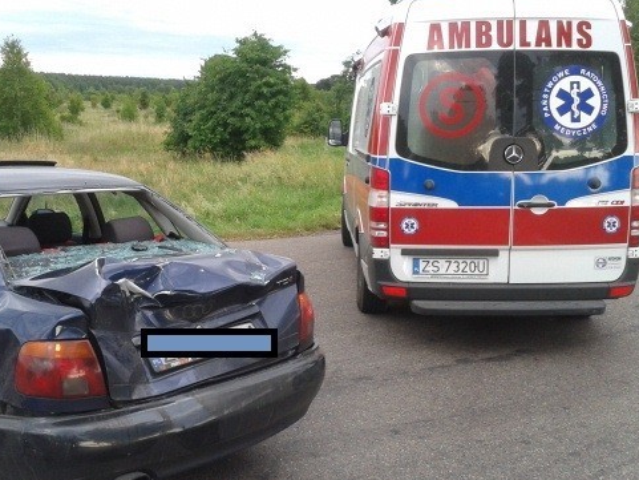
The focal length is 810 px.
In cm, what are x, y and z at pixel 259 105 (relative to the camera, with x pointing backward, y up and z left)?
(-3402, 562, 251)

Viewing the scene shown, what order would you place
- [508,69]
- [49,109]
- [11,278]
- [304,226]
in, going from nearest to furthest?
1. [11,278]
2. [508,69]
3. [304,226]
4. [49,109]

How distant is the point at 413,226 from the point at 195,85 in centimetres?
3328

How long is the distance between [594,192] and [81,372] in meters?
3.99

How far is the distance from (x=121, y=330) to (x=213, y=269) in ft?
1.80

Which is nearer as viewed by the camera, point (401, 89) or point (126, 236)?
point (126, 236)

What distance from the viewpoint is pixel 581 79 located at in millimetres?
5760

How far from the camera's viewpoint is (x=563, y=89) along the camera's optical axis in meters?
5.76

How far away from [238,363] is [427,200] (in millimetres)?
2662

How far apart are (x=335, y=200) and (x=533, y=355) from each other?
981 cm

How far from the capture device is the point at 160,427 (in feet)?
10.3

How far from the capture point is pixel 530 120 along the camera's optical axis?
5.78 metres

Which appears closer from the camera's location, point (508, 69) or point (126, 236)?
point (126, 236)

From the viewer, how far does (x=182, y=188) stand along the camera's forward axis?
1852 cm

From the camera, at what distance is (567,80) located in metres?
5.76

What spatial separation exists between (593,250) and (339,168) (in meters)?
13.4

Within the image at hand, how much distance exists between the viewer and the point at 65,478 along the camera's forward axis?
9.87 ft

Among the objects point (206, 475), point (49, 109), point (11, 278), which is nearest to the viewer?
point (11, 278)

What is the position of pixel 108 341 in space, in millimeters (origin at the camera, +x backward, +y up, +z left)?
(-3151, -396, 828)

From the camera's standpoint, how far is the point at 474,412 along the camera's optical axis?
190 inches

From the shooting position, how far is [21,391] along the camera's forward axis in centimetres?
303

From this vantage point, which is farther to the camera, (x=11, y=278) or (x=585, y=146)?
(x=585, y=146)

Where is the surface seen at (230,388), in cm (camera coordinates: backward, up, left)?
(-343, -63, 38)
